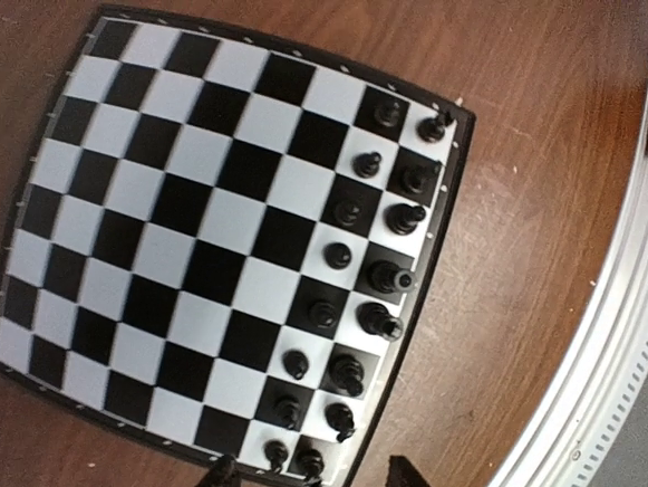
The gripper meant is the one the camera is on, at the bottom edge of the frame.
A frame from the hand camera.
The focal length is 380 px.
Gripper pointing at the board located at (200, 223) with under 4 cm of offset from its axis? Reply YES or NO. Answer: NO
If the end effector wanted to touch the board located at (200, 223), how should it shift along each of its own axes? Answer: 6.6 cm to the left, 2.9 cm up, 14.1 cm forward
